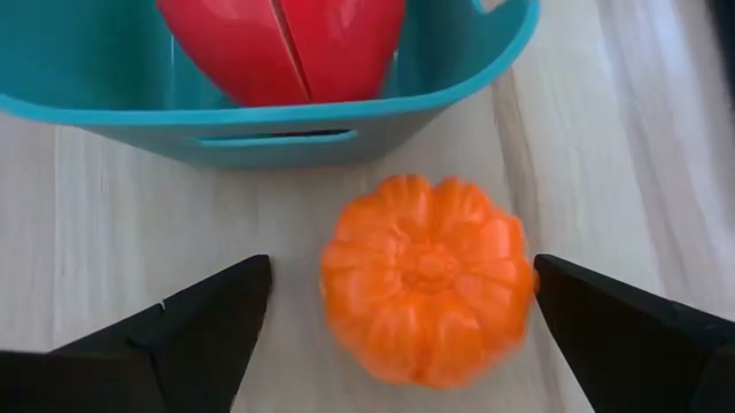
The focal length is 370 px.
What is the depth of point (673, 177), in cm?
12.9
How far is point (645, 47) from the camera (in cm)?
13.8
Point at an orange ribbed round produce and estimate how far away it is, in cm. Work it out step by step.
Position in the image: (427, 273)
Edge pixels: (322, 282), (533, 282)
Apparent size = 533 - 322 = 211 px
Actual size ≈ 5.1 cm
Distance = focal length × actual size / apparent size = 370 × 5.1 / 211 = 8.9 cm
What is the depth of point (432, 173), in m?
0.122
